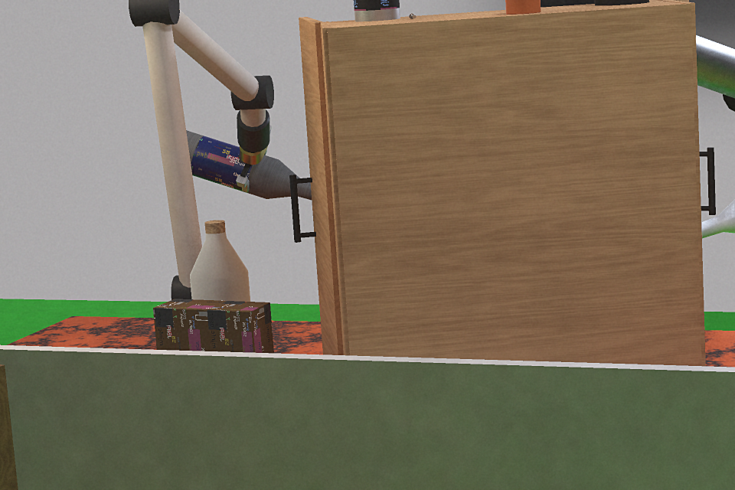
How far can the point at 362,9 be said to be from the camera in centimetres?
228.4

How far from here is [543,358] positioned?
88.58 inches

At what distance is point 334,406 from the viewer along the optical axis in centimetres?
191.7

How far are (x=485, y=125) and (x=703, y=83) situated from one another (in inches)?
30.32

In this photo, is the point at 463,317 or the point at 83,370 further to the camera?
the point at 463,317

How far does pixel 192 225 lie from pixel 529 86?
2.087 ft

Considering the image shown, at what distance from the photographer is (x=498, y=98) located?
2184mm

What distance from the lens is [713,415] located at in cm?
175.7

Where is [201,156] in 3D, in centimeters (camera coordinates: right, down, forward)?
(-30.1, -16.1, 298.2)

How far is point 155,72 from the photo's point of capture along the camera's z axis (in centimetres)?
246.4

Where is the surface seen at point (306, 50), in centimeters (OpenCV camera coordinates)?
(-9.3, -29.7, 250.9)

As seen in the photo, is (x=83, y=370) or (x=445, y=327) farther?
(x=445, y=327)

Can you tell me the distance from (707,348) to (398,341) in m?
0.74

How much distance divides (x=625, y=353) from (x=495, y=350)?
0.586 ft

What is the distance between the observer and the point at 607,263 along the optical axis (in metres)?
2.23

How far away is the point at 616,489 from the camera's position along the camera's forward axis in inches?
71.33

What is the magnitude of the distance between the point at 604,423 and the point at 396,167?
0.54 m

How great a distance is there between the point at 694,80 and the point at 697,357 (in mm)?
381

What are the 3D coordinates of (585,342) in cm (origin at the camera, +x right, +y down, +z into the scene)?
(29.9, 13.4, 224.8)

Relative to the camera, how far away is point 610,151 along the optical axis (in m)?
2.20

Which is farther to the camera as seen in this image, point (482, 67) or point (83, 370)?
point (482, 67)
